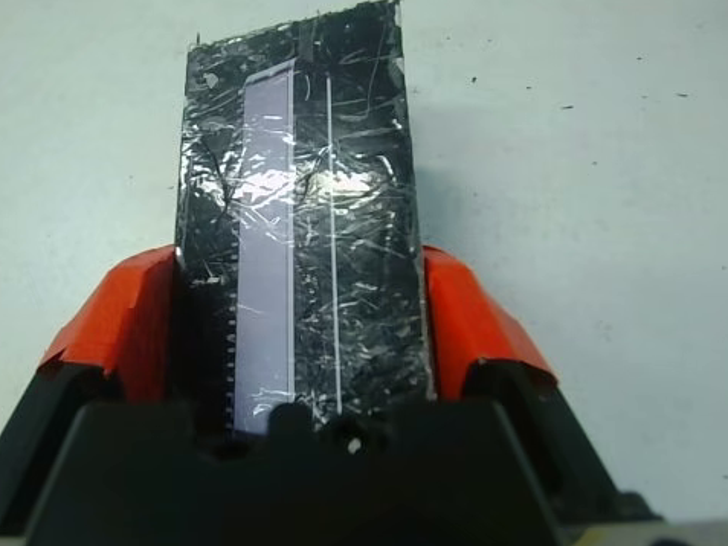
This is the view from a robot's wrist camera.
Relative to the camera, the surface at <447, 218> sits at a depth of 15.8cm.
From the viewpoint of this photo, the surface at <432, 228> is 15.7cm away.
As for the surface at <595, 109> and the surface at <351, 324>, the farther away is the surface at <595, 109>.
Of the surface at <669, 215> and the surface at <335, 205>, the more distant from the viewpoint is the surface at <669, 215>.
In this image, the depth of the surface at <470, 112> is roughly 17.4cm.
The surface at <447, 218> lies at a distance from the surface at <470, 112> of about 4.4cm.
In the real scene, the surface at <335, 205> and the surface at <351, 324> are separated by 3.0cm, point to point.
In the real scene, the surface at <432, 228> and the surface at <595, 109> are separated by 7.4cm, point to point.
